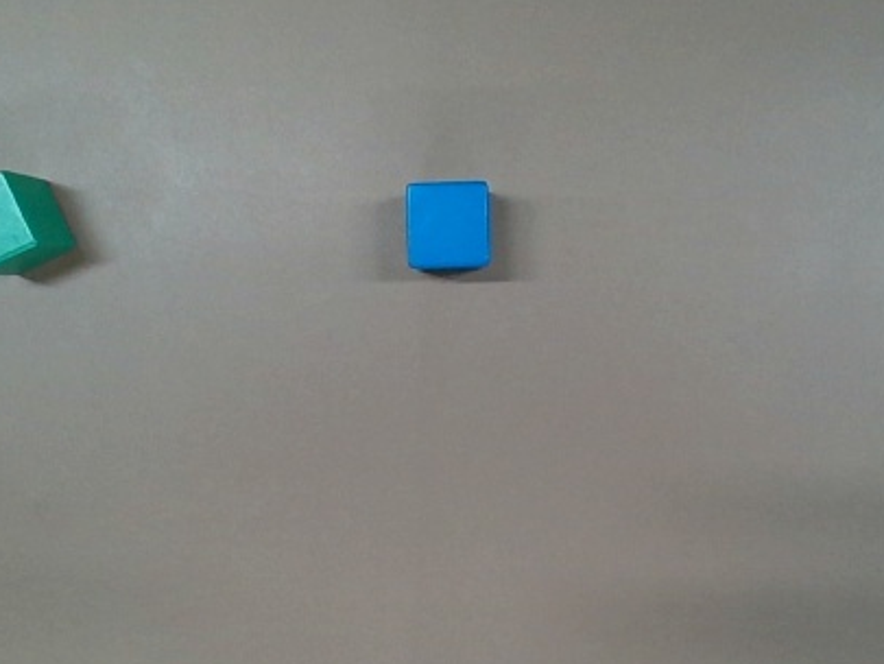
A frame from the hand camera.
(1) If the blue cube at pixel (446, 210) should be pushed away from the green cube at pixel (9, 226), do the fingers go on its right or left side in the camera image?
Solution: left
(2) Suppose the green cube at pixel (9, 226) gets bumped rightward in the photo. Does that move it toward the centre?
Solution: yes
